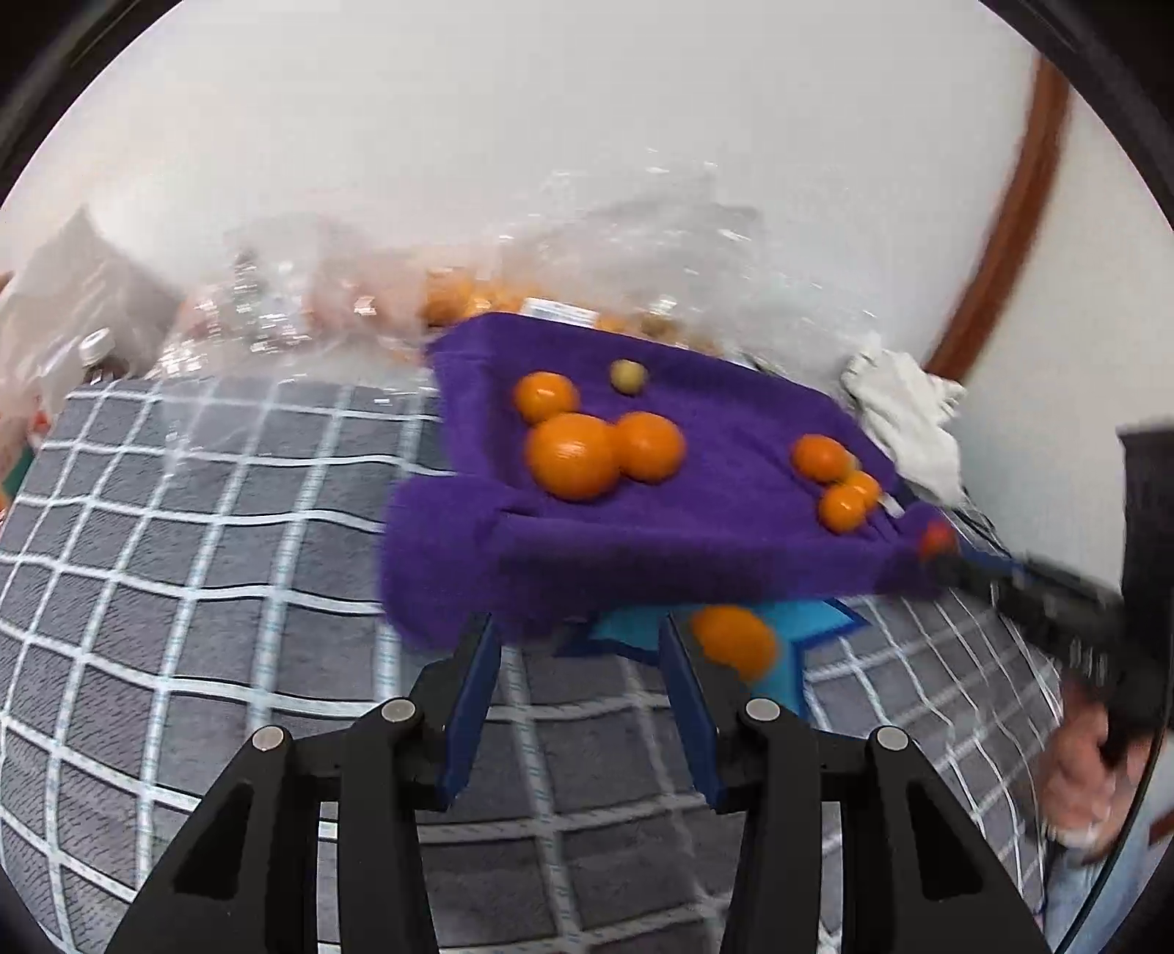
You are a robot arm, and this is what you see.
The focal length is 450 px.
(1) When you look at this picture and think about how far things are from the camera, which would you say is nearer, the purple towel seen at 756,508 or the grey checked cover seen at 205,604?
Solution: the grey checked cover
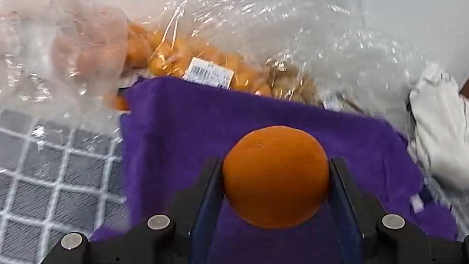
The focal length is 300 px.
(2) When you look at this picture and think about how far things are from the camera, which would you say is nearer, the purple towel seen at 178,123 or the white cloth seen at 449,118?
Solution: the purple towel
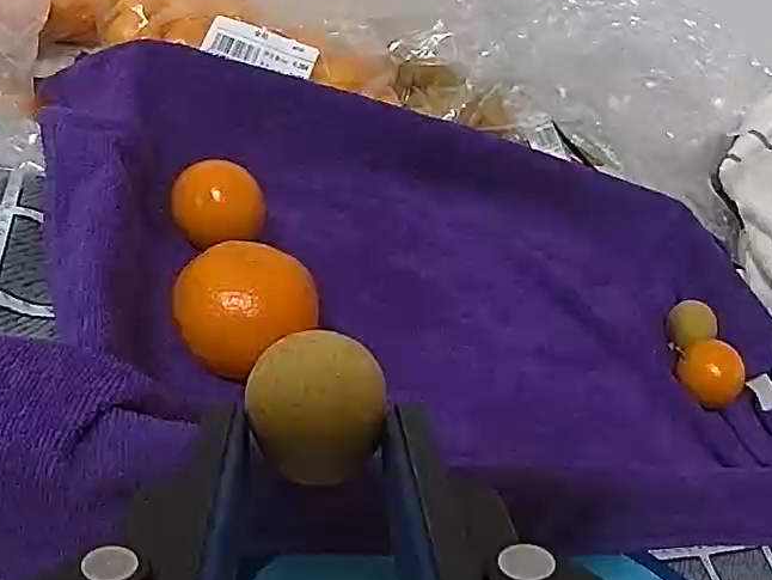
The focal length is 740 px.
(3) When you look at this picture and think about how far things are from the camera, which would you say is nearer, the bigger orange seen at 241,294 or the round yellow-green fruit seen at 314,391?
Solution: the round yellow-green fruit
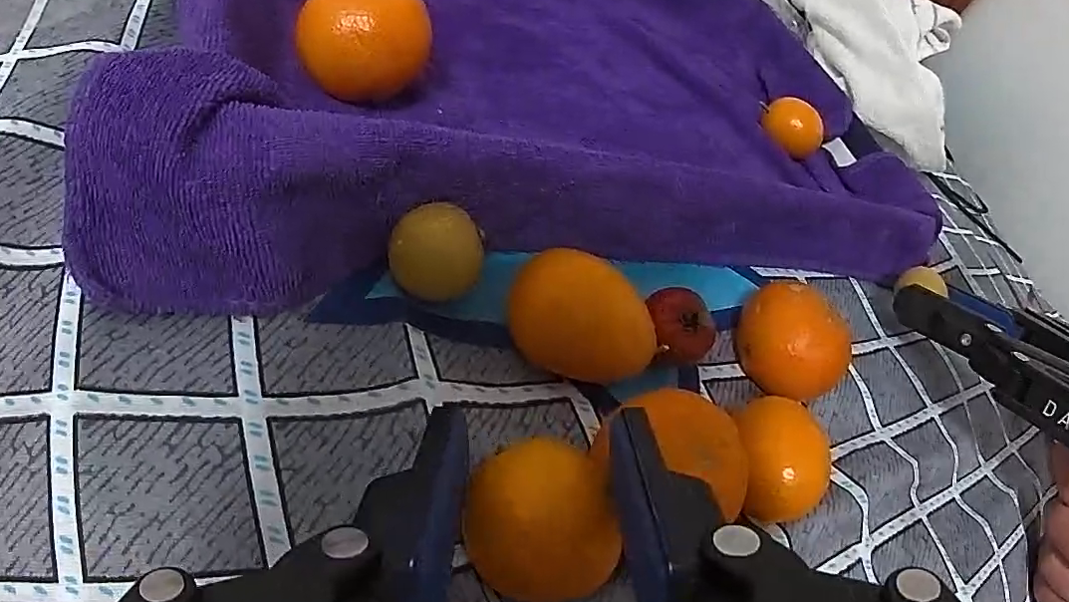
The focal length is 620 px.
(4) When you look at this picture and think about how far things are from the camera, which would you say is nearer, the white towel seen at 872,30 or the orange seen at 539,529?
Solution: the orange
